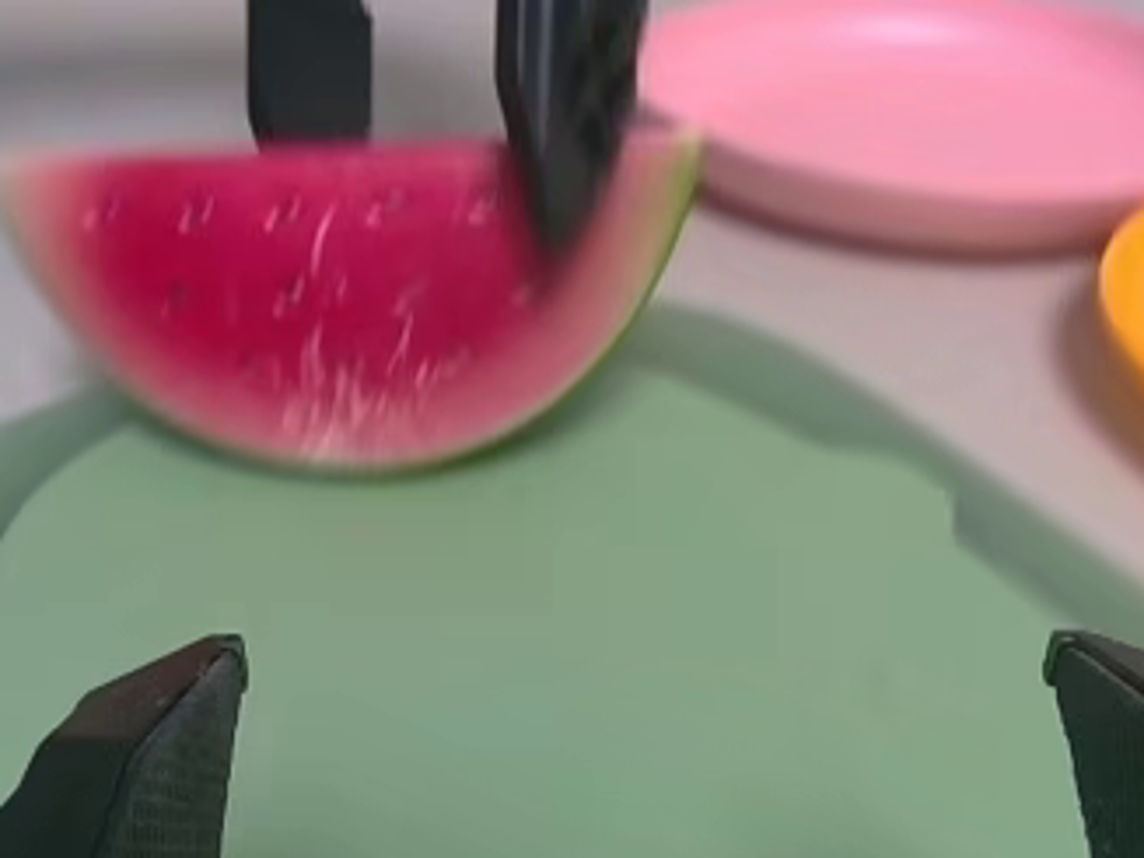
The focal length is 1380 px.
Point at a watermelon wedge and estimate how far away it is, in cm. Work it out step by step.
Pixel: (316, 306)
Edges: (347, 147), (360, 472)
Apparent size = √((360 - 347)² + (472 - 147)²) = 325 px
Real size ≈ 6.3 cm
Depth = focal length · real size / apparent size = 1380 · 6.3 / 325 = 26.8 cm
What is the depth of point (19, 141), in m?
0.433
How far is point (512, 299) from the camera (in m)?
0.273
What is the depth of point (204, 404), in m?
0.277
